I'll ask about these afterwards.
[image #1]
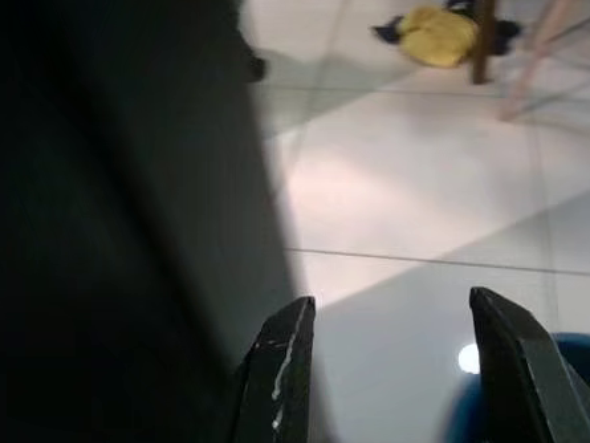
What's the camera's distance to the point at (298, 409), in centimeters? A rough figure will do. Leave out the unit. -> 9
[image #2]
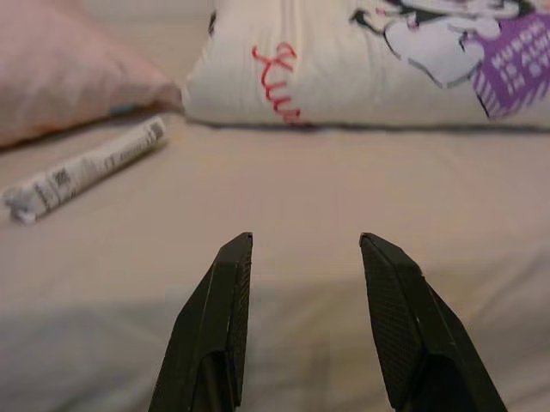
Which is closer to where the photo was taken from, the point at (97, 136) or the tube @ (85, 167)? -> tube @ (85, 167)
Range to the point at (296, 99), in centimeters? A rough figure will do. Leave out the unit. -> 33
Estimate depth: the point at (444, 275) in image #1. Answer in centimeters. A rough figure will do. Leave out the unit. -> 94
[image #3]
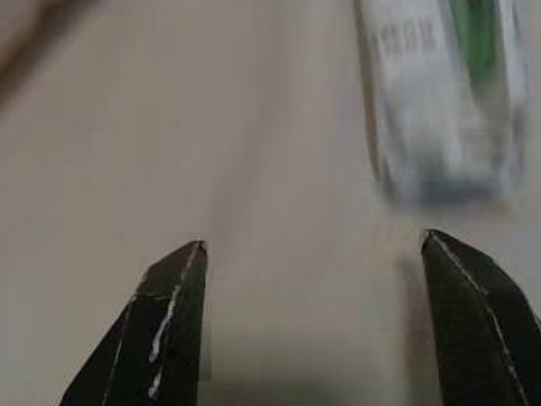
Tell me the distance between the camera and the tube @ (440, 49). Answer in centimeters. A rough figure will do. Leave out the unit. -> 16
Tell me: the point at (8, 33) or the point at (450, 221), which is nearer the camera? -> point at (450, 221)
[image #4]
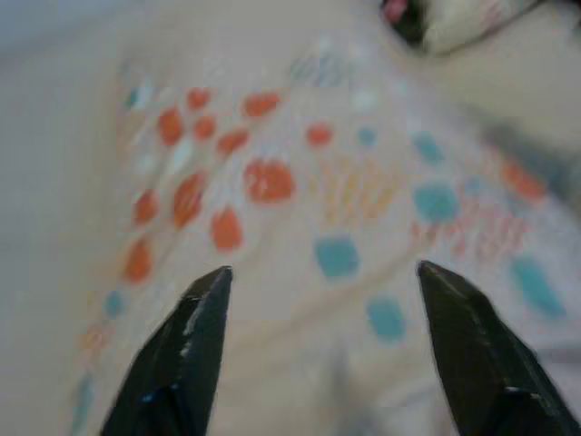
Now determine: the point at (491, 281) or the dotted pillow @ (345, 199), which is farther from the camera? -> dotted pillow @ (345, 199)
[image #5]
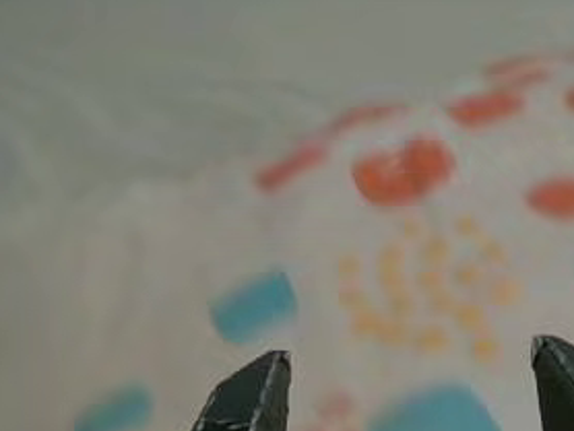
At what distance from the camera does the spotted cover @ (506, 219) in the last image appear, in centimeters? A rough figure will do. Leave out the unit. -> 25
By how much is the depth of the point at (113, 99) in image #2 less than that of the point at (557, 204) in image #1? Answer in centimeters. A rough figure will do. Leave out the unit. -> 67
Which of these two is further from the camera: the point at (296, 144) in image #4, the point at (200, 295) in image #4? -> point at (296, 144) in image #4
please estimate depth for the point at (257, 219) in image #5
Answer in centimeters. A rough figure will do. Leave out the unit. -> 28
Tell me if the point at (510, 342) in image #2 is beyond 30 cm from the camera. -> no
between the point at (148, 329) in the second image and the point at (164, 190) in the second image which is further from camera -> point at (164, 190) in the second image
